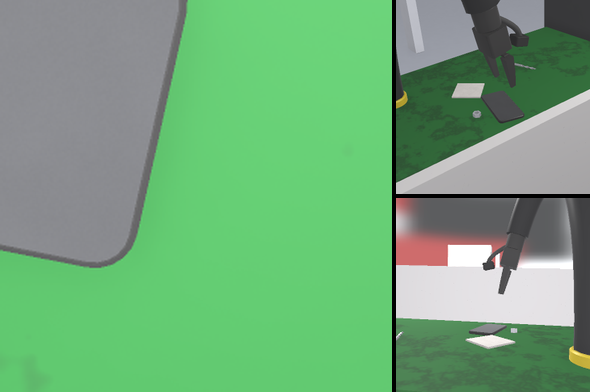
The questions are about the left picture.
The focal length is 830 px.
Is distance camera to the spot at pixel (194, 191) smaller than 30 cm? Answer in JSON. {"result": true}
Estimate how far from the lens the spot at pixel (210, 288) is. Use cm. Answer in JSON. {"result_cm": 21}
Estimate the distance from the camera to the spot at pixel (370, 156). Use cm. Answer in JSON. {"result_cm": 20}
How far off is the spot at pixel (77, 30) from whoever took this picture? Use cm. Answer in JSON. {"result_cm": 18}
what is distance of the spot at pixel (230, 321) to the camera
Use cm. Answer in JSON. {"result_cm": 21}
